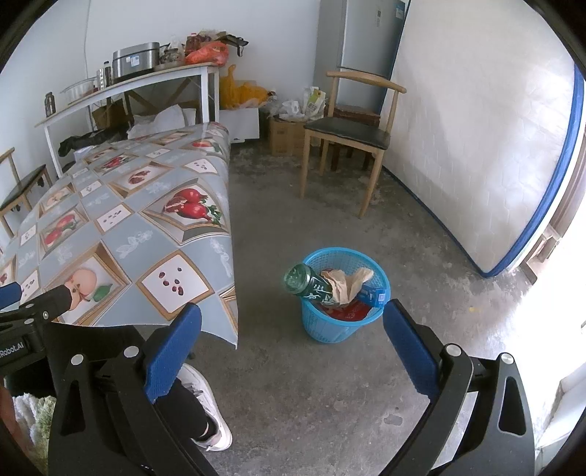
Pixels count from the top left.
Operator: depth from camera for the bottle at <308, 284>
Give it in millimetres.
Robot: Its depth is about 442 millimeters.
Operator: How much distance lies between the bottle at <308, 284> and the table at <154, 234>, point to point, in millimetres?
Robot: I'd say 300 millimeters.
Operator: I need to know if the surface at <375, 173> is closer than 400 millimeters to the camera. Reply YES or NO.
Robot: NO
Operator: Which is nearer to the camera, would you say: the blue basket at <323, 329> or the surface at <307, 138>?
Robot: I'd say the blue basket at <323, 329>.
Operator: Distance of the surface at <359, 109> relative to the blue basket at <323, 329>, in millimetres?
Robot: About 1448 millimeters, straight-line.
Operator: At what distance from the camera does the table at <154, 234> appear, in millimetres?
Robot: 247 millimeters.
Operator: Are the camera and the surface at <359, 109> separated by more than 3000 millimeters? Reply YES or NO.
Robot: NO
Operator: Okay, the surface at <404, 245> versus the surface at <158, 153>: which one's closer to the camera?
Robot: I'd say the surface at <158, 153>.
